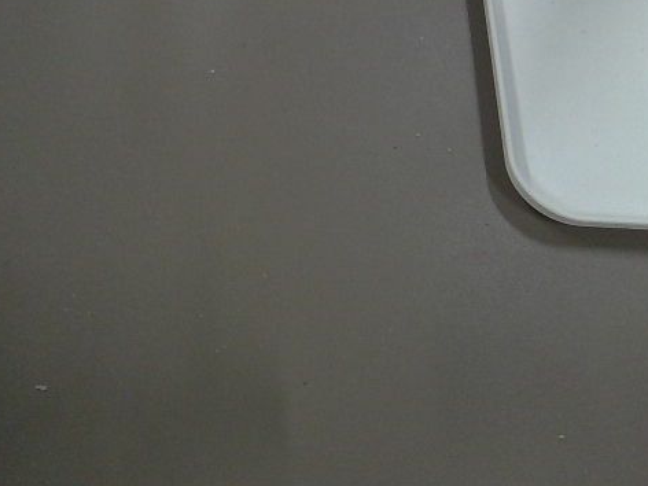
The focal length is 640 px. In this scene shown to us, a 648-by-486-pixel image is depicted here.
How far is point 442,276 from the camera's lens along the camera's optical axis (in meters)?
0.293

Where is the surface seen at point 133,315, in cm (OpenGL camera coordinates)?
(-7.9, -3.0, -27.0)

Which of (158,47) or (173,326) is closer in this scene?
(173,326)

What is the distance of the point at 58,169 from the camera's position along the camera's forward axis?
29.3 centimetres

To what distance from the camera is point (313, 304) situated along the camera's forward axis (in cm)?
28.0

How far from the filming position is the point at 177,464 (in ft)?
0.812

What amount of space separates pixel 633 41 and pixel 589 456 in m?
0.240

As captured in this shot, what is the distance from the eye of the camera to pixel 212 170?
0.302m

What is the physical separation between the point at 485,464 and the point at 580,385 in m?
0.057

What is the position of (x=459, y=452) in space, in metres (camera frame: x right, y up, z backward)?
(0.055, -0.085, -0.261)

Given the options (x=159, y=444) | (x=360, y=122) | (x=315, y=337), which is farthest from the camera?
(x=360, y=122)

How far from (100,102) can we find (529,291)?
0.732 feet

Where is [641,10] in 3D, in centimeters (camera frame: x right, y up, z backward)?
(19.2, 14.0, -37.8)

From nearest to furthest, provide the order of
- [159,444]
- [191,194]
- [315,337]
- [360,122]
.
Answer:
[159,444] < [315,337] < [191,194] < [360,122]

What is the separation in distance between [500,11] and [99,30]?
22.0 centimetres

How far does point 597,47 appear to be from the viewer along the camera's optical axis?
1.184 ft

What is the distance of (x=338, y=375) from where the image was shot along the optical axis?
10.58 inches

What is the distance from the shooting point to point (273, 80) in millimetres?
328

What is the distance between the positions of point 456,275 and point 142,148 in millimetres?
159

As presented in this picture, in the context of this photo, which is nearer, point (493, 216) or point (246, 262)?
point (246, 262)

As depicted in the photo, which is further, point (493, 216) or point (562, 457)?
point (493, 216)

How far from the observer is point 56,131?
0.990 ft

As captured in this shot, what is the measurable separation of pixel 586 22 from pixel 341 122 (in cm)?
16.7
